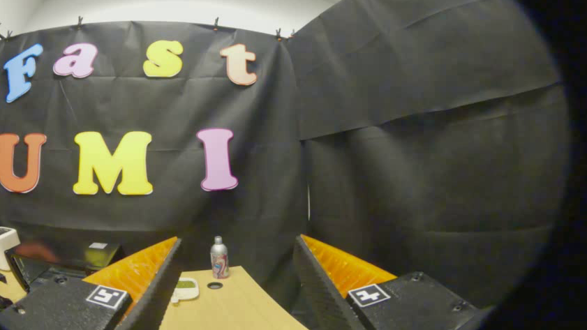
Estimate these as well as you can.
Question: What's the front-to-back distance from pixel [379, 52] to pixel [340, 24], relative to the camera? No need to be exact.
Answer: roughly 0.15 m

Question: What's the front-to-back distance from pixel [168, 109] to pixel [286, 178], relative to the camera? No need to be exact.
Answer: roughly 0.22 m

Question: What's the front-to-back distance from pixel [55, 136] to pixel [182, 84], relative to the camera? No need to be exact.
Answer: roughly 0.38 m

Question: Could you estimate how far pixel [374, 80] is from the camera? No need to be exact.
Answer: roughly 0.78 m

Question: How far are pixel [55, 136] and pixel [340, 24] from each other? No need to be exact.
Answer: roughly 1.45 m

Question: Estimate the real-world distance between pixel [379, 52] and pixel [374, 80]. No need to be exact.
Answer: roughly 0.14 m

